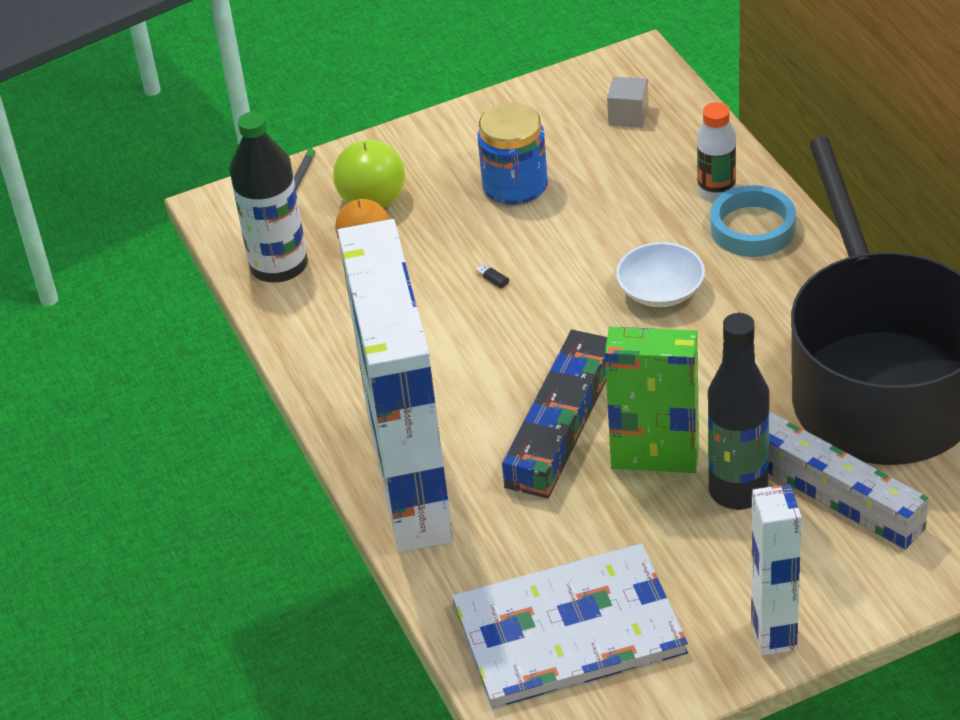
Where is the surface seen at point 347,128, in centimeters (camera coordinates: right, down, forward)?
(-22.4, -39.1, 379.9)

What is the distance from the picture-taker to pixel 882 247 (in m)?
2.76

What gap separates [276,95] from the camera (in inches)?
152.75

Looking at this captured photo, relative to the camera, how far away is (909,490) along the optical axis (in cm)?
220.3

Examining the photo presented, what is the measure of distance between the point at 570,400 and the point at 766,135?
770 millimetres

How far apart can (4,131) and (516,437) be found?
1300mm

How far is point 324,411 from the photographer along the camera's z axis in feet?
7.91

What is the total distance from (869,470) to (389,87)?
1826mm

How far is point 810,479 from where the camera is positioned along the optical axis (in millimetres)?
2252

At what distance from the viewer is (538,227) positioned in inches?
102.28

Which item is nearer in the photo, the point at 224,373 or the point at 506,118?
the point at 506,118

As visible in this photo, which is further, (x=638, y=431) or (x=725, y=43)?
(x=725, y=43)

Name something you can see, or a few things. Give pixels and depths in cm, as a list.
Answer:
- cube [628, 102]: 269.0 cm

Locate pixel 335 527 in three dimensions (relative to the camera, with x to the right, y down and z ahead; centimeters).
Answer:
(-20.3, 23.5, 315.7)

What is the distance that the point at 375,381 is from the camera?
209.0cm

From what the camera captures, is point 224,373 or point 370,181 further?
point 224,373

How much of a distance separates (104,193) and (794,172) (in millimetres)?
1305

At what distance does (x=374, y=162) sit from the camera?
8.497 ft
